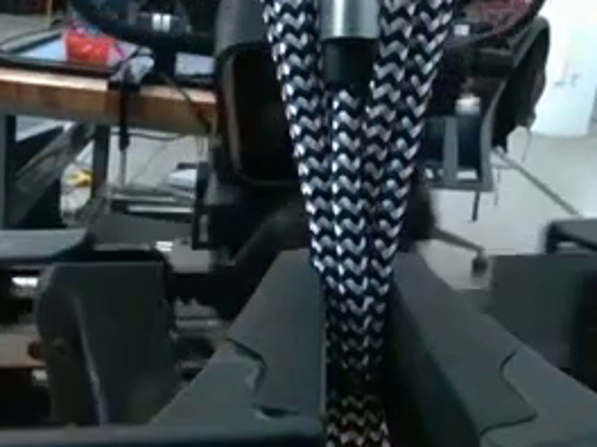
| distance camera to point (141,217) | 235.6 cm |
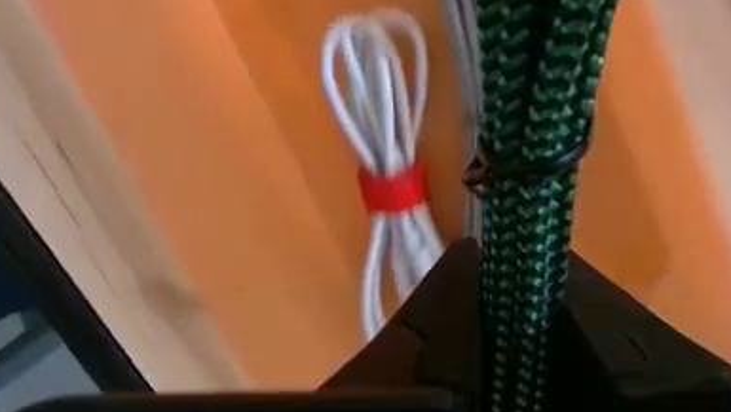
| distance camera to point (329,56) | 20.6 cm |
